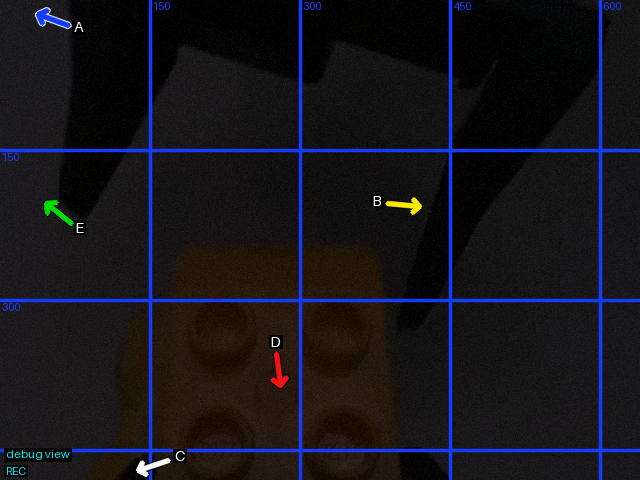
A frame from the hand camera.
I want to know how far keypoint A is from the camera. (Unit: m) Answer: 0.360 m from the camera.
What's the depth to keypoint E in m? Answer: Maybe 0.271 m.
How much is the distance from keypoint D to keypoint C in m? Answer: Just about 0.022 m.
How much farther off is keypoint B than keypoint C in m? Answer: Depth difference is 0.194 m.
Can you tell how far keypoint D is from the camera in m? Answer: Its depth is about 0.092 m.
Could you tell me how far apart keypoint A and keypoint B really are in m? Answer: 0.242 m
